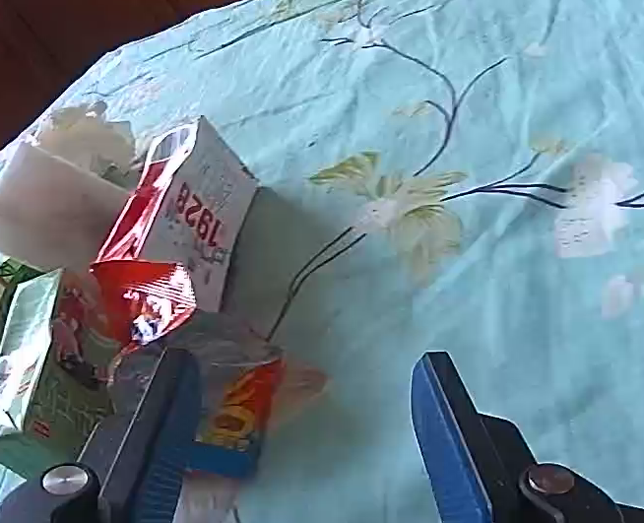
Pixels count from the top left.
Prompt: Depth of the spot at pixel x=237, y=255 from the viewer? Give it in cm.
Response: Roughly 26.5 cm from the viewpoint.

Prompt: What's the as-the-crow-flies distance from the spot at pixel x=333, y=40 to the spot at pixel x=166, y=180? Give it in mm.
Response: I get 165 mm.

